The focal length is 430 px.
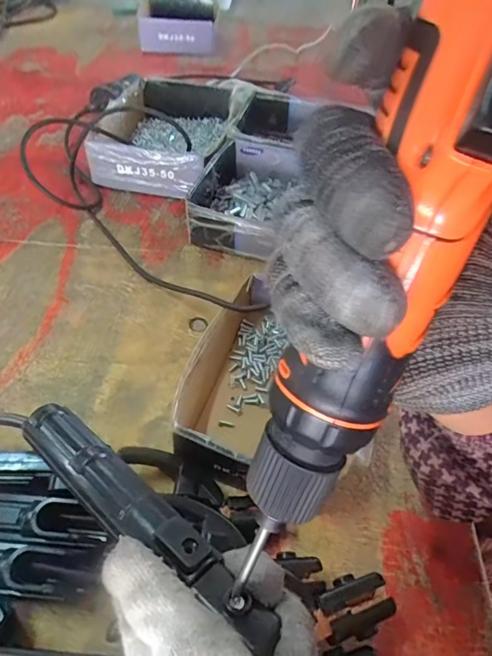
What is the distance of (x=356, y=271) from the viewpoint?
0.110 m

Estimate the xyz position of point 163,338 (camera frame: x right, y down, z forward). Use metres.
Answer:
(-0.085, 0.011, 0.451)

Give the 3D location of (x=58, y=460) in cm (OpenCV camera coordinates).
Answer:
(-11.3, 8.0, 26.0)

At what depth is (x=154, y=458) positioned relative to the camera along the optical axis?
1.098 feet

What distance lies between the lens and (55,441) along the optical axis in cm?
26.8

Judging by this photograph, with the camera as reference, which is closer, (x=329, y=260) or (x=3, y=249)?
(x=329, y=260)

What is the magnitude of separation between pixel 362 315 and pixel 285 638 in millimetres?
153

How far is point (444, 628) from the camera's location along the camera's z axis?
0.291 meters

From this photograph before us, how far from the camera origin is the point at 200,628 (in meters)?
0.175

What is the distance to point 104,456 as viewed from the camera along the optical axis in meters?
0.264

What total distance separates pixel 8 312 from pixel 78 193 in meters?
0.239

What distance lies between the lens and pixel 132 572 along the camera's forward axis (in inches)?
7.86

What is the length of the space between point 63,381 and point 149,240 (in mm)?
229

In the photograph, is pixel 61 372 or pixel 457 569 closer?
pixel 457 569

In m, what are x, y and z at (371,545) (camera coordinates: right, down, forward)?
(0.094, 0.162, 0.323)

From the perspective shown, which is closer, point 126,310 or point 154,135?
point 126,310

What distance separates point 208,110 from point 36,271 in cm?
48.7

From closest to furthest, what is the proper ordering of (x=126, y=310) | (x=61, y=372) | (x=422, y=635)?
(x=422, y=635) < (x=61, y=372) < (x=126, y=310)

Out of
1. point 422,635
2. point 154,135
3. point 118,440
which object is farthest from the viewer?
point 154,135

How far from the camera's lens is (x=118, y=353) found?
1.426ft

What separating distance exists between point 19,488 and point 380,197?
320mm

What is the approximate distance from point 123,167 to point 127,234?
0.381ft

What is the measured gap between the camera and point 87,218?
1.921ft
